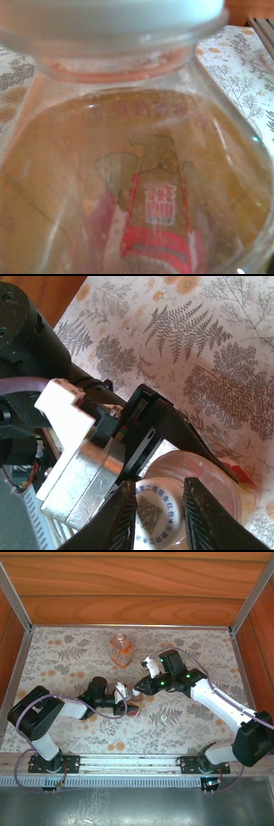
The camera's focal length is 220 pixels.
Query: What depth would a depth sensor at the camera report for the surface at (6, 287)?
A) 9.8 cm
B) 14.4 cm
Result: B
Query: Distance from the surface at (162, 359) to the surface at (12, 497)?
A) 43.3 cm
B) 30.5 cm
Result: A
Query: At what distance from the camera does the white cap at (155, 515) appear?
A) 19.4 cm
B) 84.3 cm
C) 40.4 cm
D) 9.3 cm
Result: D
